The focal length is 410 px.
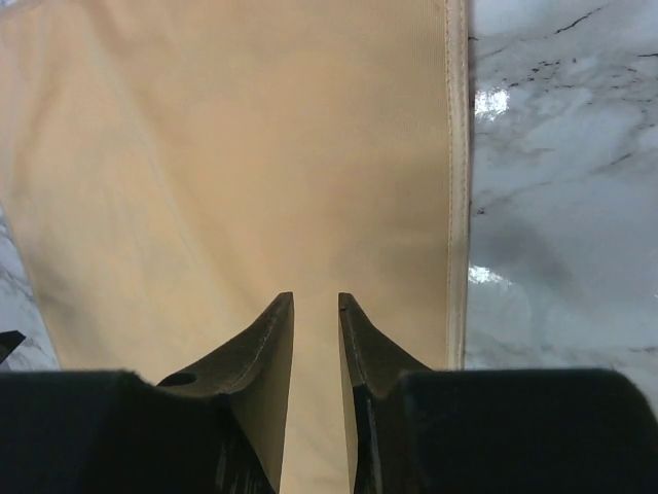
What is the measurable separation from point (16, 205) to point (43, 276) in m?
0.079

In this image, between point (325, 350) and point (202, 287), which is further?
point (202, 287)

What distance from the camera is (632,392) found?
33 millimetres

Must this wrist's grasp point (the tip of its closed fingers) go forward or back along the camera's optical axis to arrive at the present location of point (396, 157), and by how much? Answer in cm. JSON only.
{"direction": "forward", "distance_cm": 2.0}

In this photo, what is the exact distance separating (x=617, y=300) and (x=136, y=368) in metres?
0.382

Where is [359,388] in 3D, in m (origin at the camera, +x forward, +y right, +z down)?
(0.068, 0.005, 0.024)

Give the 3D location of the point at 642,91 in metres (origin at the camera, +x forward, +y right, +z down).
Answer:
(0.120, 0.093, -0.047)

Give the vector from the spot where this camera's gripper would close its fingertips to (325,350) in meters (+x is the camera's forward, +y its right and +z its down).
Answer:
(0.080, 0.002, 0.038)

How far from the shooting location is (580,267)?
0.144 meters

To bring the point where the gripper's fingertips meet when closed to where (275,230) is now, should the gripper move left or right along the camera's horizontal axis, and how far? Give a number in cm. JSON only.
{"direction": "left", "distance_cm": 2.5}

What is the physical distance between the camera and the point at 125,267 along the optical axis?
32.4cm

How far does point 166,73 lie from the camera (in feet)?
0.747

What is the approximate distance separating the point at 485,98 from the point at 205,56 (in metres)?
0.145

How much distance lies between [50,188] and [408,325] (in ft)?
1.119

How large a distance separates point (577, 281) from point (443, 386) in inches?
5.46

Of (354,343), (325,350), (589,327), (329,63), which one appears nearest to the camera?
(354,343)

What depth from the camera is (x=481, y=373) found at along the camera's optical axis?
0.112 feet

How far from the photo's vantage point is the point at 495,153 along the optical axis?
0.485ft

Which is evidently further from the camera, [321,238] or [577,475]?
[321,238]

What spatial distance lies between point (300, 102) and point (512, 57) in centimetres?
9.1

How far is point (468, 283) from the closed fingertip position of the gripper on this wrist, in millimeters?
67

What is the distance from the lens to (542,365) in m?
0.163

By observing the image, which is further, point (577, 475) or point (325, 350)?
point (325, 350)

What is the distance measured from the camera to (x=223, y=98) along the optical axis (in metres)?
0.210

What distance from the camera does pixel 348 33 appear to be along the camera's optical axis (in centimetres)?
16.3

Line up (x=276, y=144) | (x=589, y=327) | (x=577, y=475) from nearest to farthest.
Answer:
(x=577, y=475) < (x=589, y=327) < (x=276, y=144)

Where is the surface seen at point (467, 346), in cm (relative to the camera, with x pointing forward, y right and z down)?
(17.9, 6.0, 4.3)
